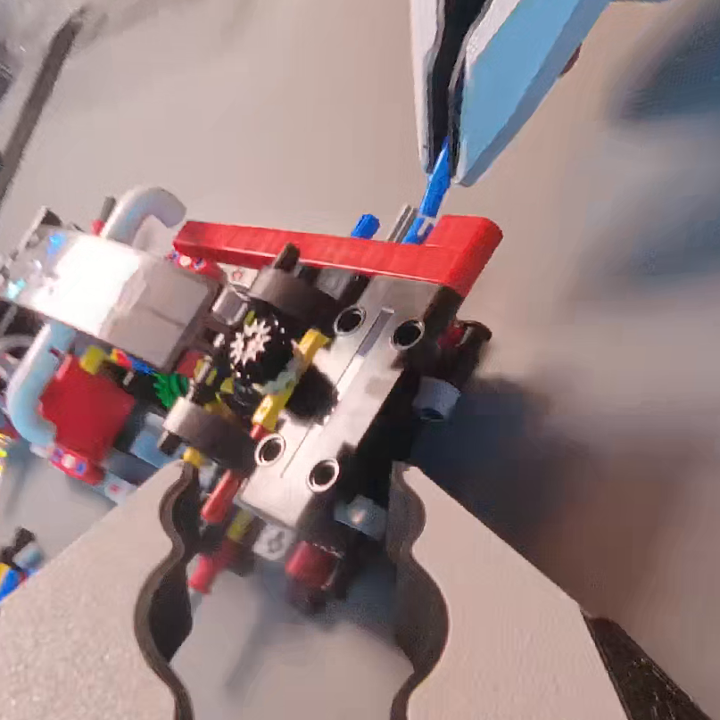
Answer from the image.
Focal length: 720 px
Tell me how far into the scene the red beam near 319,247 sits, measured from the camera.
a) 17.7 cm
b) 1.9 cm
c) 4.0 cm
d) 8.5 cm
a
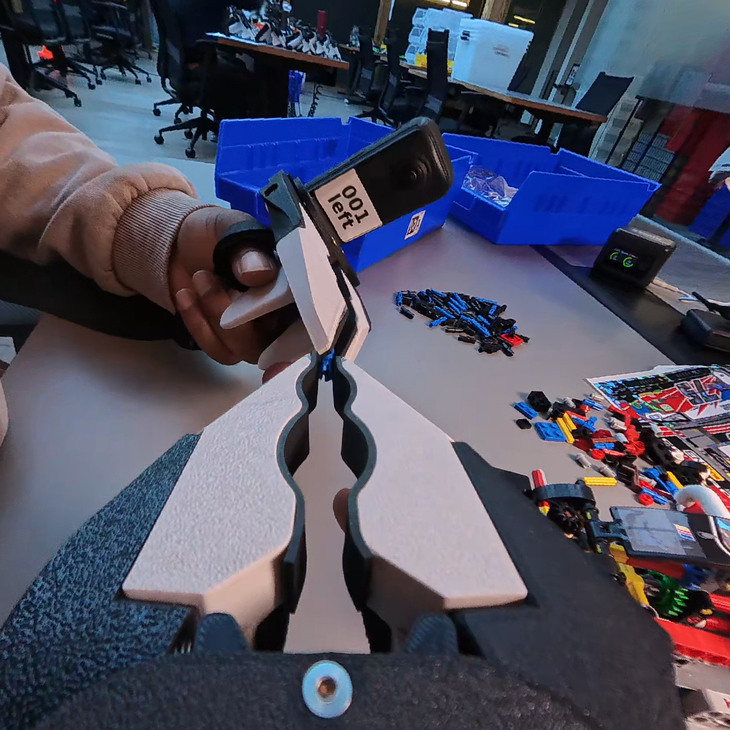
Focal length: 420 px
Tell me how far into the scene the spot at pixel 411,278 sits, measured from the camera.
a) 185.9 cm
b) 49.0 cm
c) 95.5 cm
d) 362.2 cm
b
